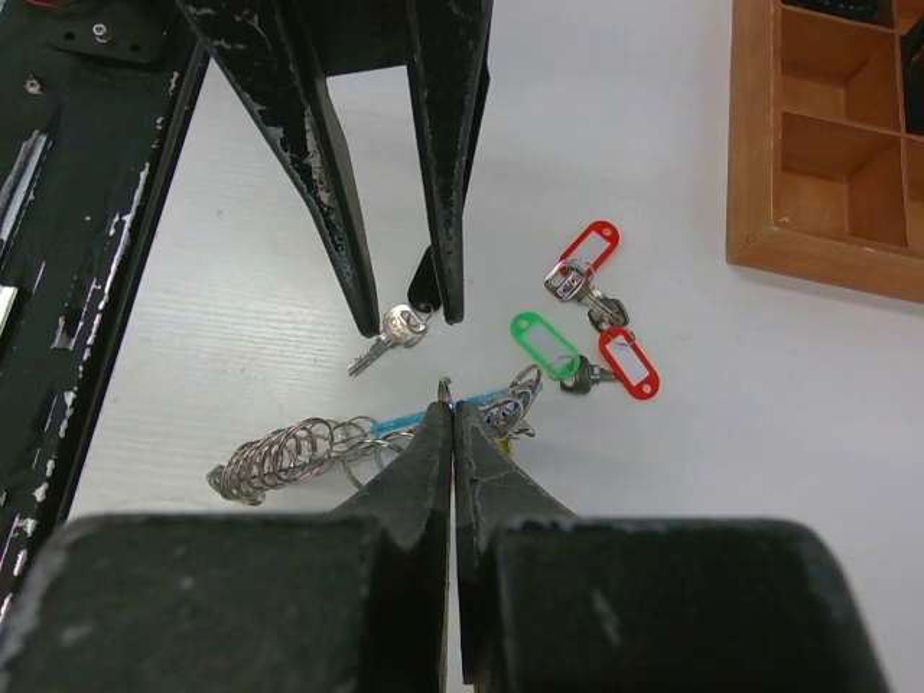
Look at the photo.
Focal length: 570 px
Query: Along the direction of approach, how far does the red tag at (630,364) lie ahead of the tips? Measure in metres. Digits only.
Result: 0.125
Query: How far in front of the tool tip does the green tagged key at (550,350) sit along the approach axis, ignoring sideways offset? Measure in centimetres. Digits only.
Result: 13.0
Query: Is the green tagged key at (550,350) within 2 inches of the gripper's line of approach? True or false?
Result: False.
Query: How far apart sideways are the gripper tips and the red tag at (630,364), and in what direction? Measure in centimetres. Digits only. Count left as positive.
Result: -10.4
